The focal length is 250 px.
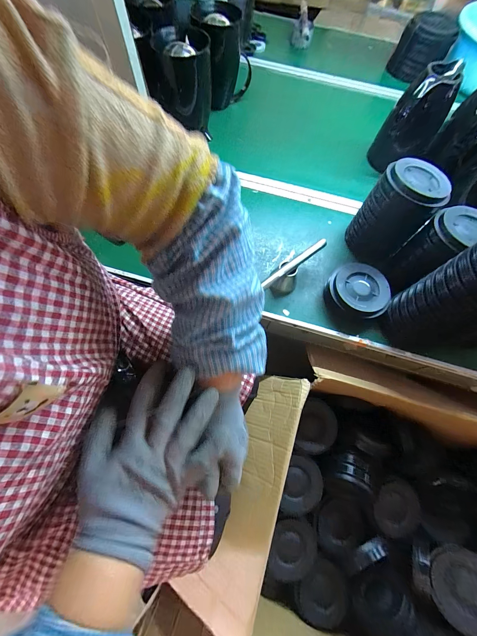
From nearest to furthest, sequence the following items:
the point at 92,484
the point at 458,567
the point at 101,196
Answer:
the point at 101,196, the point at 92,484, the point at 458,567

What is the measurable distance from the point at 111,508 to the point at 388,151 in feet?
2.981

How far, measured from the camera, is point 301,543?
546 mm

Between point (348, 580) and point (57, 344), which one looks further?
point (348, 580)

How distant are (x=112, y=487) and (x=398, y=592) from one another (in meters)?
0.655

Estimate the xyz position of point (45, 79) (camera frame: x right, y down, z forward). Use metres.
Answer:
(-0.097, -0.120, 0.126)

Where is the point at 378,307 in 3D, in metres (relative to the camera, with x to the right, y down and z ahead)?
(0.274, -0.020, 0.490)

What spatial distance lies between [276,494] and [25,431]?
394 mm

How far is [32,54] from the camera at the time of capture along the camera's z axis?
123 mm

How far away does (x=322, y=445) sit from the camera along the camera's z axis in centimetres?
56.0

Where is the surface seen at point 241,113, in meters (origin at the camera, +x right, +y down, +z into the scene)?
(0.010, -0.701, 0.858)

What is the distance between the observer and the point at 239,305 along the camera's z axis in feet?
0.790

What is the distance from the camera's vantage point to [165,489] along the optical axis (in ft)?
0.753

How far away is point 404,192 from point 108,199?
0.528 m

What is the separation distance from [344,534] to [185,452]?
56.5 cm

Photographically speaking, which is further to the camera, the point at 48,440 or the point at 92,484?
the point at 92,484

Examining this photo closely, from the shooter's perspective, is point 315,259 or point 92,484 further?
point 315,259

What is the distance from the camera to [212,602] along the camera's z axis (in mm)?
401

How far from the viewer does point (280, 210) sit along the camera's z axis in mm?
626

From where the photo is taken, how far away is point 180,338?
0.260 meters

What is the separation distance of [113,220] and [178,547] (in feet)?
1.170

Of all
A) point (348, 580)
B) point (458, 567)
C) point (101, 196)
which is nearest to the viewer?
point (101, 196)

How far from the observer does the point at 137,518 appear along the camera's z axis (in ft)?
0.692
